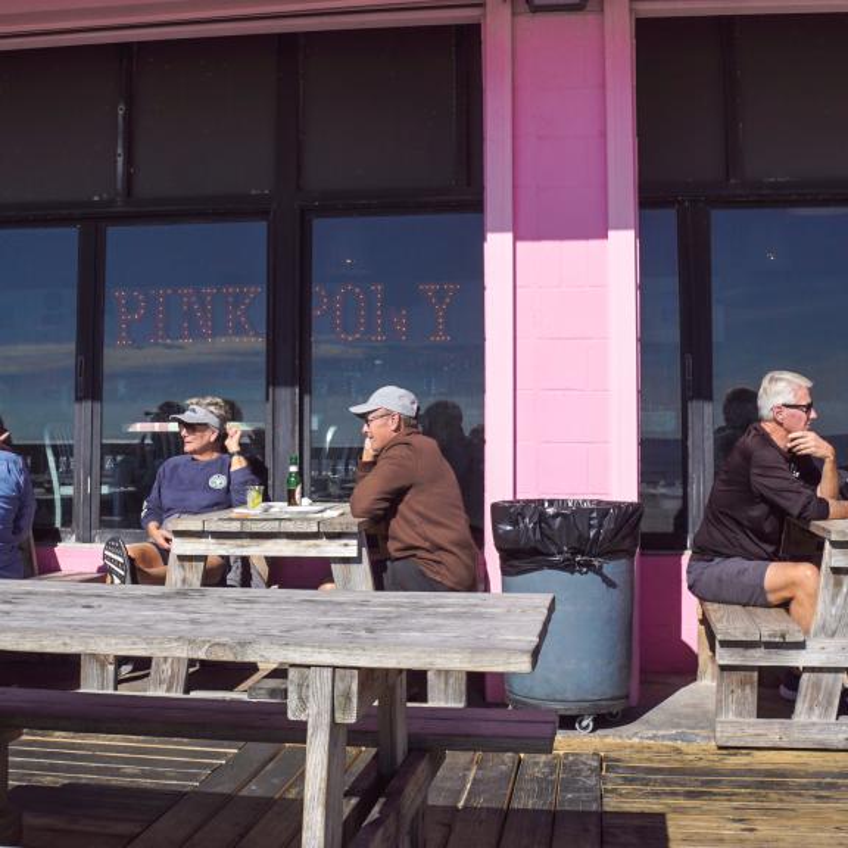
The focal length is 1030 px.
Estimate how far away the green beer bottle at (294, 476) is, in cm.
484.4
